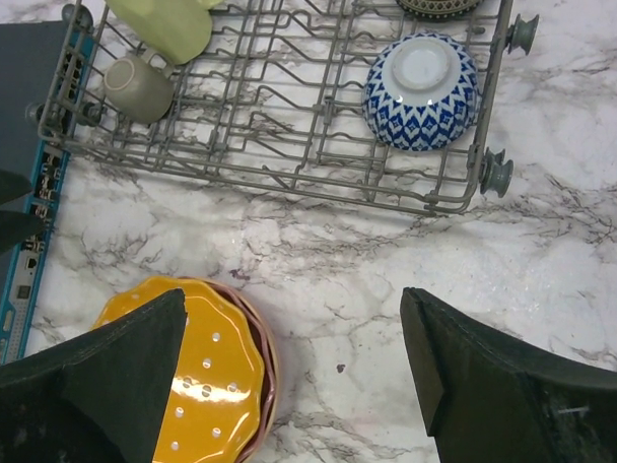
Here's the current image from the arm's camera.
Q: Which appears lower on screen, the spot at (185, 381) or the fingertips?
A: the spot at (185, 381)
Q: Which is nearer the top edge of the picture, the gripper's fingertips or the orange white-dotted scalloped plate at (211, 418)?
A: the gripper's fingertips
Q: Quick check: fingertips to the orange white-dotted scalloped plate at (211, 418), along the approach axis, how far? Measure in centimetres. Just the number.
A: 3.5
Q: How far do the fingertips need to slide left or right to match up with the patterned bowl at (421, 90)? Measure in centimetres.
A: right 10.5
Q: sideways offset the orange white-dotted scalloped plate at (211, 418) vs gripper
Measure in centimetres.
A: left 8.7
